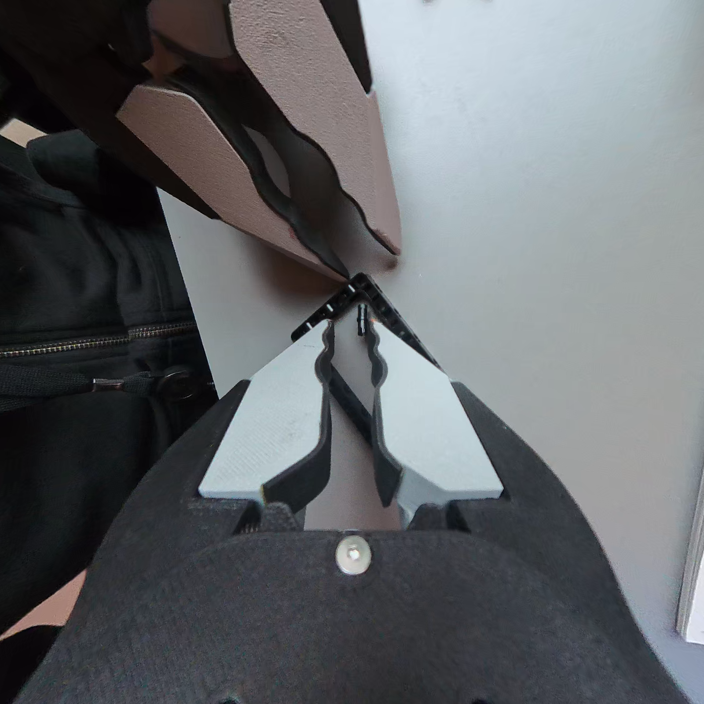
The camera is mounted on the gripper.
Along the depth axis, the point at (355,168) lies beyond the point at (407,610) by 2.4in.
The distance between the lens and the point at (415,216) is 5.6in.
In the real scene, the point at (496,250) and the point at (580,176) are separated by 1.6in, point to point.
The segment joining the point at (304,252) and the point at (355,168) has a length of 1.6in.
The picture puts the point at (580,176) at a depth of 4.8in.
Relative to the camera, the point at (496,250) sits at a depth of 5.3in.
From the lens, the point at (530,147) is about 4.9in away.
